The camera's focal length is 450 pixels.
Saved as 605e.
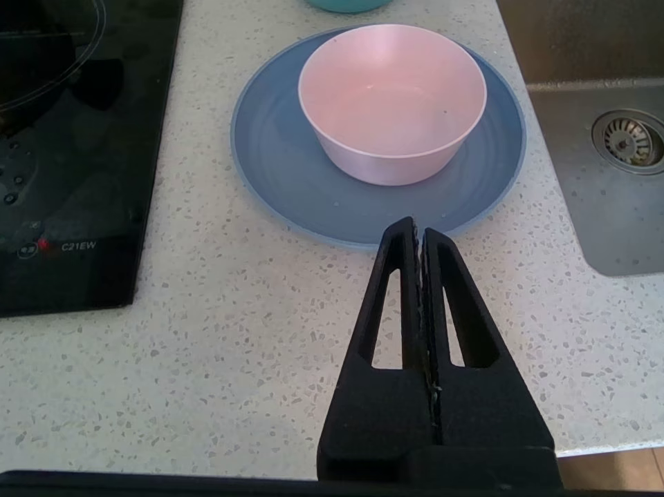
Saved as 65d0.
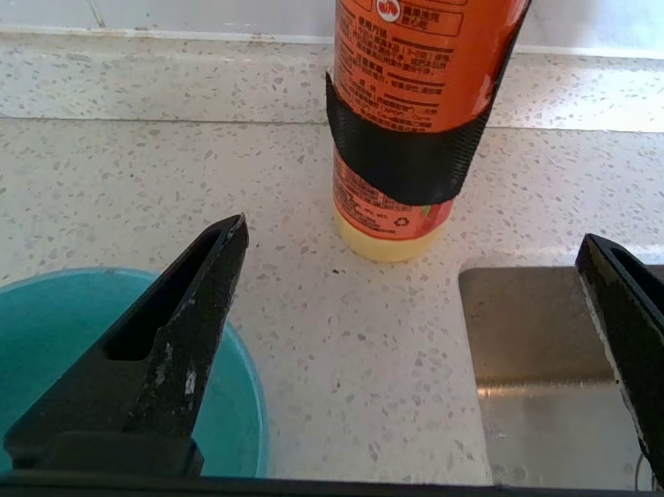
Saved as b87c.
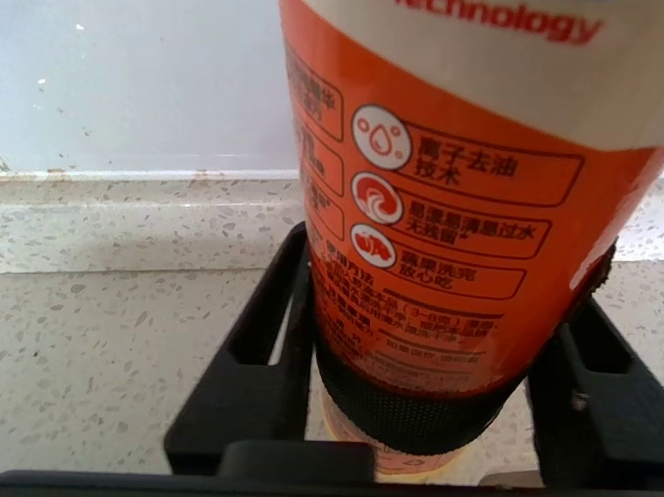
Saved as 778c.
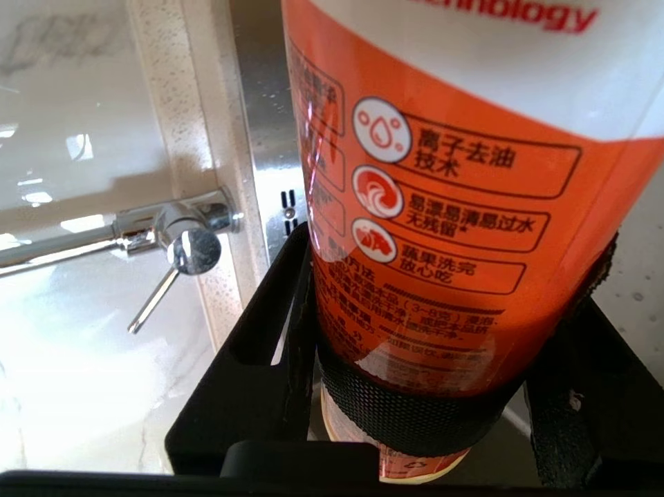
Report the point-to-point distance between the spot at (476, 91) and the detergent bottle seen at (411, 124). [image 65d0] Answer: 0.021 metres
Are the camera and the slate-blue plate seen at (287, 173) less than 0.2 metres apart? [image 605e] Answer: nope
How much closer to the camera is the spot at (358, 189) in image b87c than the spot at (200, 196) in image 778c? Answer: 0.408 metres
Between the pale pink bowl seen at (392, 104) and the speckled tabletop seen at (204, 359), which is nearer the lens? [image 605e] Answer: the speckled tabletop
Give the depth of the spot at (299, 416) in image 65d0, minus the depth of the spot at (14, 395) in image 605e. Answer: -0.062 metres
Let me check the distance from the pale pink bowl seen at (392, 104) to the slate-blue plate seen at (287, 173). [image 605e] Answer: 0.090 metres
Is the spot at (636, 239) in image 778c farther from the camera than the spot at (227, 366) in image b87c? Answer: yep
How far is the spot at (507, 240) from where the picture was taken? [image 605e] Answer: 0.270 metres
